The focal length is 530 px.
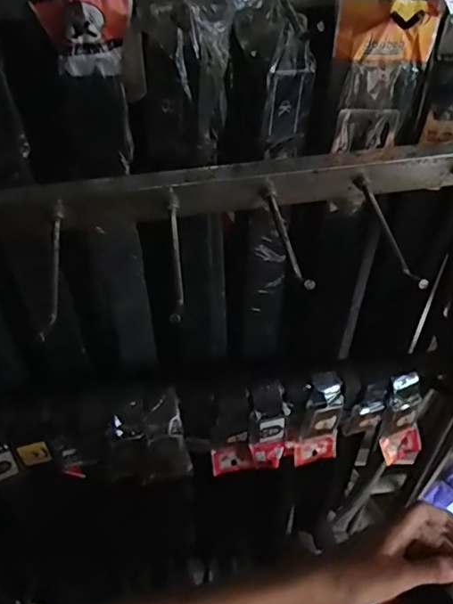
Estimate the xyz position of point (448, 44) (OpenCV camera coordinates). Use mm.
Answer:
(164, -191, 375)

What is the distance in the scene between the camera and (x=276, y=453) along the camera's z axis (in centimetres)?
62.2

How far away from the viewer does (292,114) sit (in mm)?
390

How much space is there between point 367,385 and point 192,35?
15.77 inches

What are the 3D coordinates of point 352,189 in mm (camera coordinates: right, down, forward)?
(89, -79, 364)

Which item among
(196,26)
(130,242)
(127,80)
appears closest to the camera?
(196,26)

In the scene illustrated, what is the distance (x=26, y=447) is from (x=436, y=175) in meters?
0.475

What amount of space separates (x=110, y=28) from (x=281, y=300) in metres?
0.307

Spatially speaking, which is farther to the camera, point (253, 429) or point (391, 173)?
point (253, 429)

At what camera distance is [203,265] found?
0.518m

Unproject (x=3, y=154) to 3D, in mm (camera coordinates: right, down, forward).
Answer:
(-159, -106, 375)

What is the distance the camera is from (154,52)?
1.149ft

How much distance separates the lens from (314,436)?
0.598 m

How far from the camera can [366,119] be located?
0.386m

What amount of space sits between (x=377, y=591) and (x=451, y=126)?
0.357 meters

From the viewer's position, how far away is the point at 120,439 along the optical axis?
561 mm

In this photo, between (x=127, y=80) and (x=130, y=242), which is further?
(x=130, y=242)

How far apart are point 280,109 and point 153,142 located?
9.8 cm

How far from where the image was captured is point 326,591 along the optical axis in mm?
388

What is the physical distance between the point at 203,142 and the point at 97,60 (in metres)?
0.094

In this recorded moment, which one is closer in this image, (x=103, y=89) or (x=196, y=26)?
(x=196, y=26)

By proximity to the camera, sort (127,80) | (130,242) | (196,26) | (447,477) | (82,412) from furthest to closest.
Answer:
(447,477), (82,412), (130,242), (127,80), (196,26)

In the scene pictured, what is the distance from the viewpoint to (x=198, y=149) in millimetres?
389
